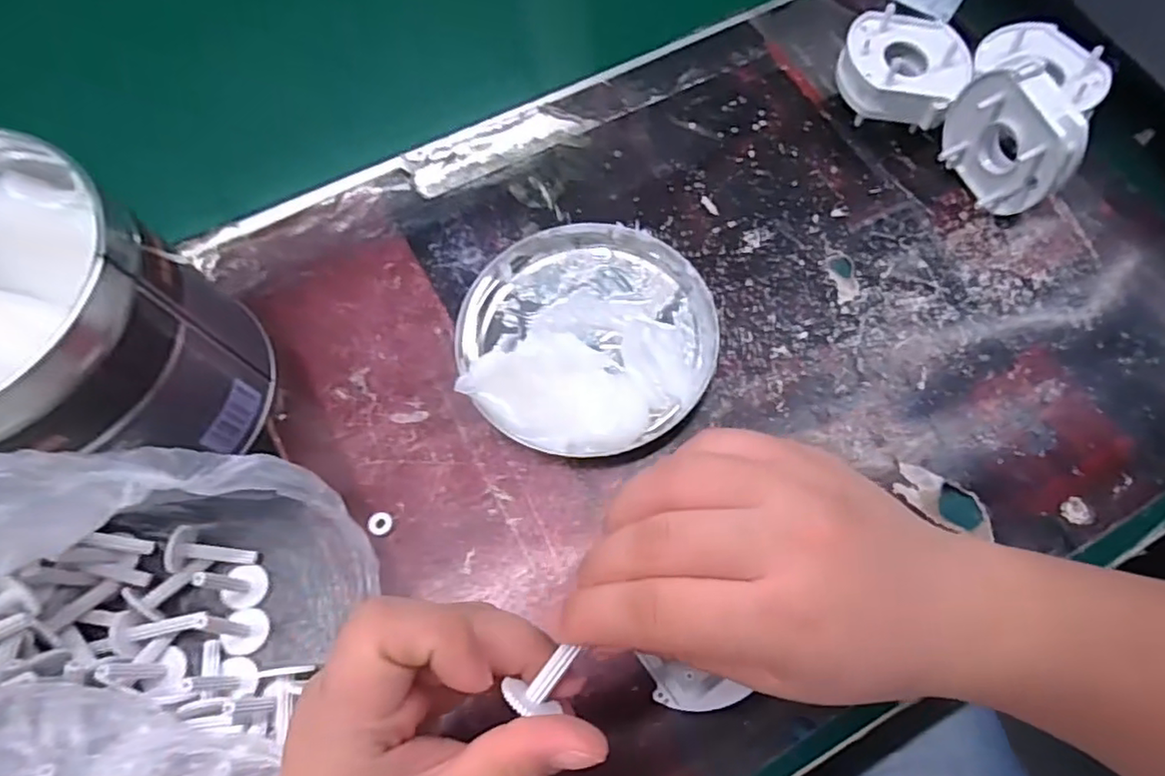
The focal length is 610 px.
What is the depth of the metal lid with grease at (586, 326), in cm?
30.6
